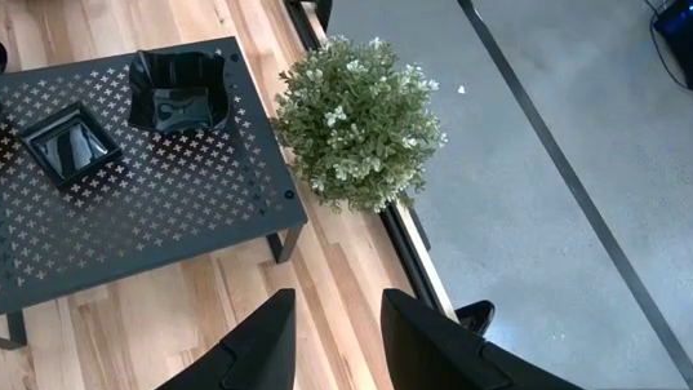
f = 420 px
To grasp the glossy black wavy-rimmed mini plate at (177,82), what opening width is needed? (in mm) I'd put it at 87 mm.
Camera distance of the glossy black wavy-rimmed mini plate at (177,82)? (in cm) Estimated at 41.4 cm.
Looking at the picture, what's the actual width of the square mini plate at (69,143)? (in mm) roughly 61 mm
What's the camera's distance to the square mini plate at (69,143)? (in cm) About 36.9 cm.
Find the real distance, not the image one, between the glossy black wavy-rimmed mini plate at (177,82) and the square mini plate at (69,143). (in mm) 118 mm or so.
